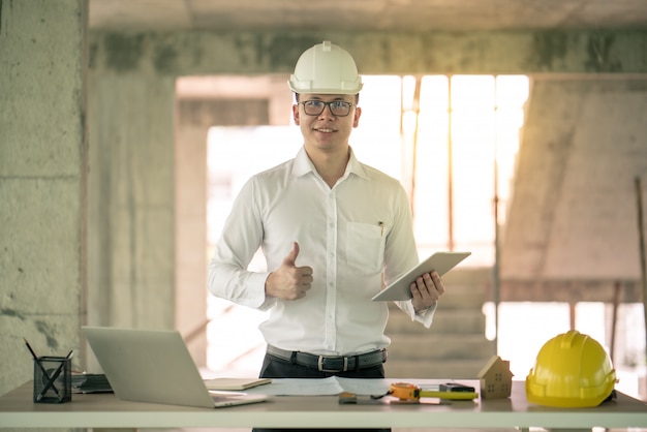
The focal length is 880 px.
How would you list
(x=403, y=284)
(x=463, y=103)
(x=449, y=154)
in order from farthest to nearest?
(x=463, y=103), (x=449, y=154), (x=403, y=284)

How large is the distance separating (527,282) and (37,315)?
27.8 ft

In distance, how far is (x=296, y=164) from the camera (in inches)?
122

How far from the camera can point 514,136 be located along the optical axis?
11.0 meters

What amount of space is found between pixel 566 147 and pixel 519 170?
1.97ft

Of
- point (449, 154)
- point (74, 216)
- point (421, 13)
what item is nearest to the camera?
point (74, 216)

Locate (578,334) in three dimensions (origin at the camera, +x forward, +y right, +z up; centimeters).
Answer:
(237, 68, -32)

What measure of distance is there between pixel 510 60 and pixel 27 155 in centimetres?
486

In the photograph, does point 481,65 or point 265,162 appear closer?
point 481,65

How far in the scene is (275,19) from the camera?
25.4 feet

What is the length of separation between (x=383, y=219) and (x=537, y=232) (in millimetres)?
8451

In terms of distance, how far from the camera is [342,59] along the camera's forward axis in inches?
120

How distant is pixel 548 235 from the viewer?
36.8ft

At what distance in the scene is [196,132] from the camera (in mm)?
13586

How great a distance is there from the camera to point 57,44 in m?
4.62

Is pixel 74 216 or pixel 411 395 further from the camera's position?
pixel 74 216

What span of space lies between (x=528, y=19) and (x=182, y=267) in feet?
24.8

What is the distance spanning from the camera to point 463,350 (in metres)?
8.60

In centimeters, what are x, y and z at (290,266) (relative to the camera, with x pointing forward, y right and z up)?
(259, -10, -15)

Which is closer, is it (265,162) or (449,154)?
(449,154)

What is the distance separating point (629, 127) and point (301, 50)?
13.5 feet

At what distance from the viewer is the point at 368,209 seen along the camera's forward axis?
308cm

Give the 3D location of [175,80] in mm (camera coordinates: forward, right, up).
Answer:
(8156, -1370, 1255)
